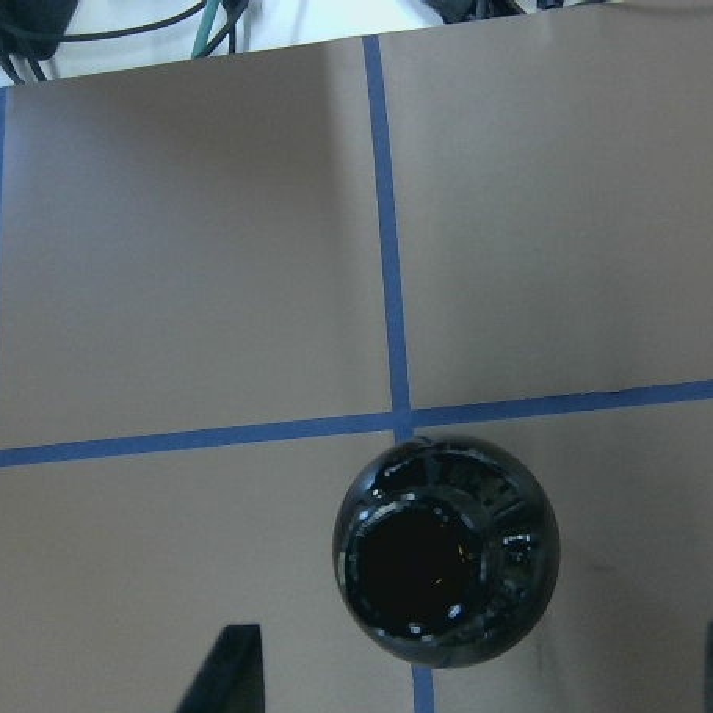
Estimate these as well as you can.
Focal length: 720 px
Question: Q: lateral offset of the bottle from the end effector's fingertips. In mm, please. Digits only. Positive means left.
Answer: +8

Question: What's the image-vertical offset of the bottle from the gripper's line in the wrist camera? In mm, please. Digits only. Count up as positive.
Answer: +30

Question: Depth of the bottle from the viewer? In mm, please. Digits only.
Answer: 134

